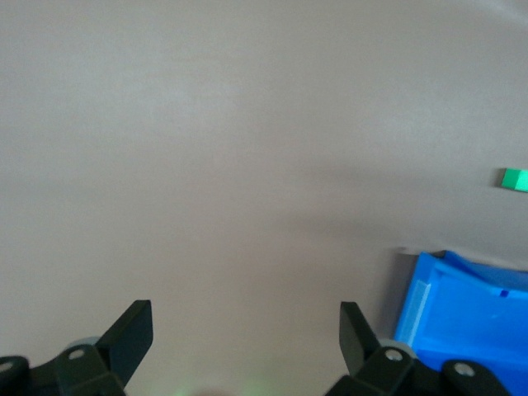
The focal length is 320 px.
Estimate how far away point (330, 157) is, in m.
0.576
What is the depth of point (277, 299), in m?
0.638
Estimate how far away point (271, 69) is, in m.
0.544
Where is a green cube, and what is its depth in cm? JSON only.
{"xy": [516, 177], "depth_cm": 56.1}
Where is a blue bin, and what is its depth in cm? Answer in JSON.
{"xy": [466, 307], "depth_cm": 63.9}
